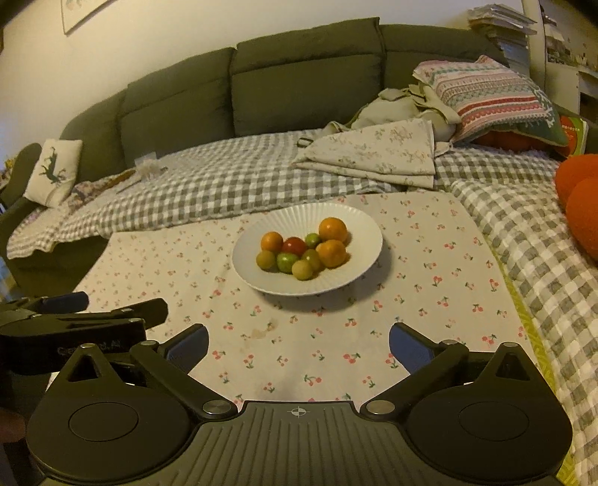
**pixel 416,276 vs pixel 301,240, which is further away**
pixel 301,240

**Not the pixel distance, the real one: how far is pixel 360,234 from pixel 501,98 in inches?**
about 20.9 inches

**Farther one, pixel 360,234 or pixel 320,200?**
pixel 320,200

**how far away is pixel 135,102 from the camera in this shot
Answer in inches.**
about 39.1 inches

